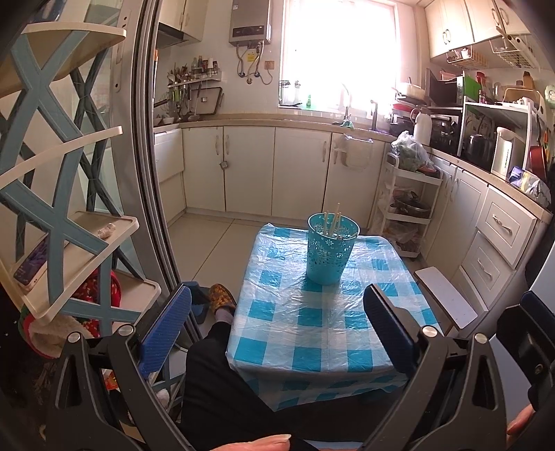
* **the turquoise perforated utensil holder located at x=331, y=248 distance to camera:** 47.9 cm
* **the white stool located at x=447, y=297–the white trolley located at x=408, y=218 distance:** 60.9 cm
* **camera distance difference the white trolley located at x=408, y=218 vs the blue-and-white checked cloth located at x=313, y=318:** 70.1 cm
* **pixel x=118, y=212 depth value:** 31.7 cm
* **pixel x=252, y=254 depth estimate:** 64.4 cm
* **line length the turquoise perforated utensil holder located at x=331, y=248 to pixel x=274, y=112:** 161.9 cm
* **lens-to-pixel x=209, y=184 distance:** 156.3 cm
